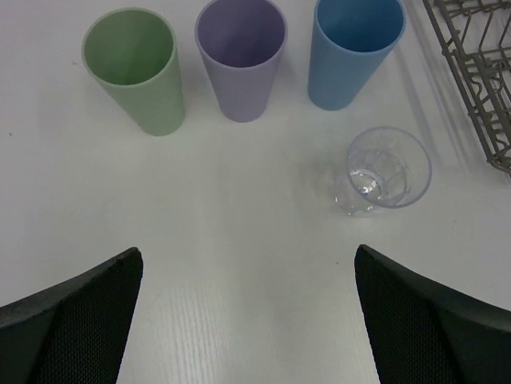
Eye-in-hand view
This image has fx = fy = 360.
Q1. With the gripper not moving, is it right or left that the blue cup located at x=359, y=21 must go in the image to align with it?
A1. left

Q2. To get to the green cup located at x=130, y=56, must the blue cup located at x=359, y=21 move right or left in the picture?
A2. left

